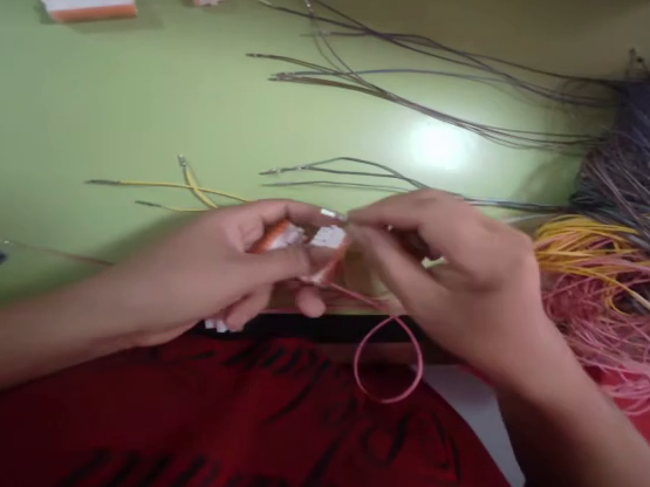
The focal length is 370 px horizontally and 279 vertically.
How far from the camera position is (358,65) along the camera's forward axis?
0.789 ft

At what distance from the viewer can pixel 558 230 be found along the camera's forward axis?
0.866 ft

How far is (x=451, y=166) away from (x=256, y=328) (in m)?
0.20

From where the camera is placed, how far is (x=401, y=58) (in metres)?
0.25

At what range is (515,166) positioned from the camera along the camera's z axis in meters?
0.28

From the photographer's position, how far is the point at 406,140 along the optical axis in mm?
261

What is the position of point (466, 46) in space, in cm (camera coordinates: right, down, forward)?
(13.5, -24.6, 29.7)

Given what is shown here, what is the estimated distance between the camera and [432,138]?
26.4cm

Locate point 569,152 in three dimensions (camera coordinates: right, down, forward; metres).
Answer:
(0.218, -0.104, 0.296)

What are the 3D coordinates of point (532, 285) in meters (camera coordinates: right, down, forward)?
(0.082, 0.021, 0.147)

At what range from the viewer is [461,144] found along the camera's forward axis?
0.883 feet

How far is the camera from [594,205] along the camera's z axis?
0.26 meters

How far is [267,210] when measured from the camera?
218 millimetres
